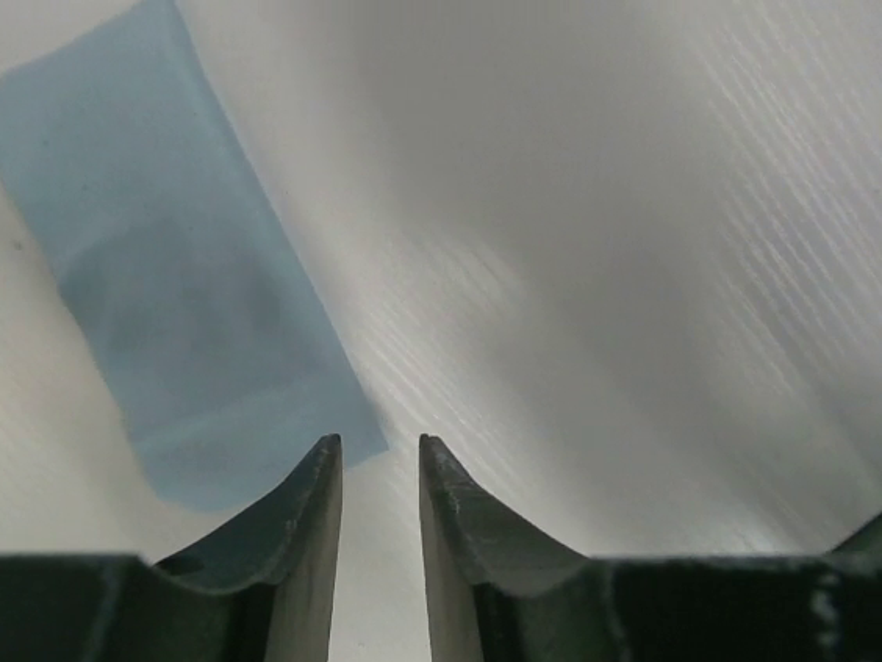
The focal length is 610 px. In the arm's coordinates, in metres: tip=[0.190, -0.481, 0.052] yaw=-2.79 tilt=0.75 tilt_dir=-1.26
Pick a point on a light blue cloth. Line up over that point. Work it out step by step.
Light blue cloth: at (111, 147)
Where the gripper would land: (376, 423)
Error right in the image ≈ -0.074 m
Error up in the image ≈ 0.080 m
Image right, in the arm's axes = (cos(yaw), sin(yaw)) = (cos(-2.79), sin(-2.79)) = (-0.939, -0.344)
Image up, in the arm's axes = (-sin(yaw), cos(yaw)) = (0.344, -0.939)
Move = error right · image right + error up · image up = -0.074 · (-0.939, -0.344) + 0.080 · (0.344, -0.939) = (0.097, -0.050) m
Goal = tip + move = (0.190, -0.481) + (0.097, -0.050) = (0.287, -0.531) m
Distance to move = √(0.097² + (-0.050)²) = 0.109 m
Lined up before the move (within 0.02 m)? 0.109 ≥ 0.02, so no
